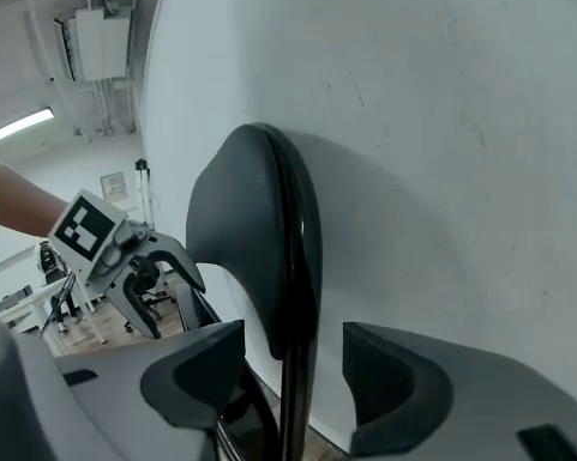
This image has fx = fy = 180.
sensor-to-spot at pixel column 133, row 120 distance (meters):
2.49
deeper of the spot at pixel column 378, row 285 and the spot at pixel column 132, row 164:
spot at pixel column 132, row 164
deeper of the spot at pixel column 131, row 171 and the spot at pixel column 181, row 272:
spot at pixel column 131, row 171
